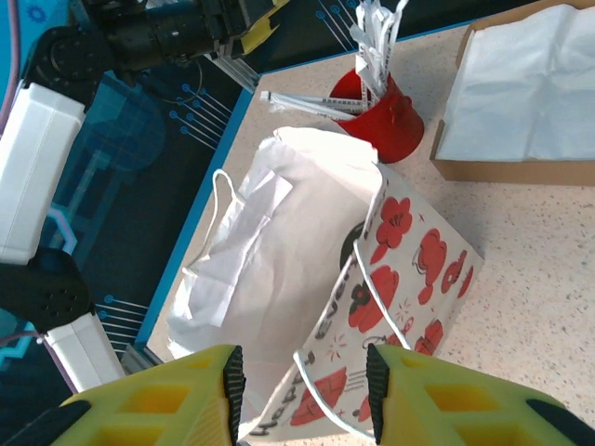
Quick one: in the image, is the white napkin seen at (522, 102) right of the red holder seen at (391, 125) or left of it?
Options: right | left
right
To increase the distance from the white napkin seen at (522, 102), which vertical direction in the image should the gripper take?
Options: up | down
down
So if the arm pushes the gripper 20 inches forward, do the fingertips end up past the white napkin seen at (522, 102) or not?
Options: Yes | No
Yes
